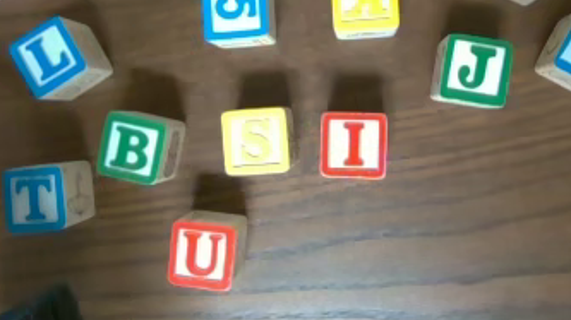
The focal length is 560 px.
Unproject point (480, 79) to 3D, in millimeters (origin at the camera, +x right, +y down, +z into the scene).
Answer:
(88, -36, 244)

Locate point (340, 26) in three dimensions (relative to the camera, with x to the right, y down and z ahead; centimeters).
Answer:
(2.6, -6.2, 25.1)

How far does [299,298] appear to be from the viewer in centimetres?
29.4

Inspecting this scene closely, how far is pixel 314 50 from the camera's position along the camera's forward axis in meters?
0.28

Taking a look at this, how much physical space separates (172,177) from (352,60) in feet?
0.36

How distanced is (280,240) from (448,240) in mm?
86

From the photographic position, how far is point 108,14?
29.6 cm

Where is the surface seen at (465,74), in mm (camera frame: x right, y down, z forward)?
(82, -39, 244)

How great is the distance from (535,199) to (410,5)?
0.12m

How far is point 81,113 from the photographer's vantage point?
30.2 centimetres

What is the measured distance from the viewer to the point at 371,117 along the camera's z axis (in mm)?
252

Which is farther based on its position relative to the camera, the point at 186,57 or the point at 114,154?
the point at 186,57

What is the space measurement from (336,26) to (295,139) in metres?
0.07

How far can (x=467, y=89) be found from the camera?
0.24 meters

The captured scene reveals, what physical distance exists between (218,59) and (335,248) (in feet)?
0.38

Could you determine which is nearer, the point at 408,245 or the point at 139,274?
the point at 408,245

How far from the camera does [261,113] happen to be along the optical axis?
0.26 metres

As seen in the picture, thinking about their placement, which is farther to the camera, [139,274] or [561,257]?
[139,274]

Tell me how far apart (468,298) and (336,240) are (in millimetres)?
73

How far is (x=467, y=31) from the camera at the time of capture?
10.71 inches

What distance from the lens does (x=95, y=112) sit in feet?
0.99
